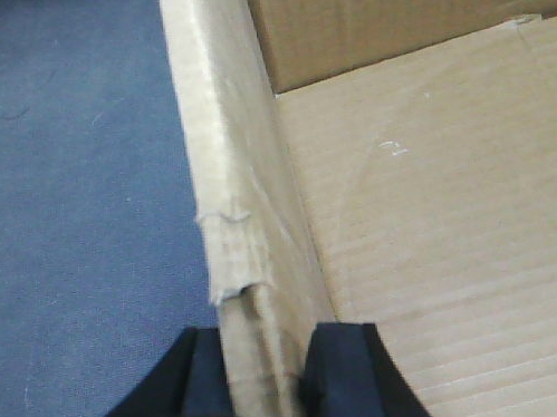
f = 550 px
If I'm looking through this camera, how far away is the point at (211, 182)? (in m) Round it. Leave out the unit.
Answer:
0.11
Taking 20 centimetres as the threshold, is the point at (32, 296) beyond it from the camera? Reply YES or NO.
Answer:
YES
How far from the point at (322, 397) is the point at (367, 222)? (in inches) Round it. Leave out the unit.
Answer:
9
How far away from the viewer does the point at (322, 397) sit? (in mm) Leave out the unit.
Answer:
86
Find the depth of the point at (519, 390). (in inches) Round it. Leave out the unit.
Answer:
10
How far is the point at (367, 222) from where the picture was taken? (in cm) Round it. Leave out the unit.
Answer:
30
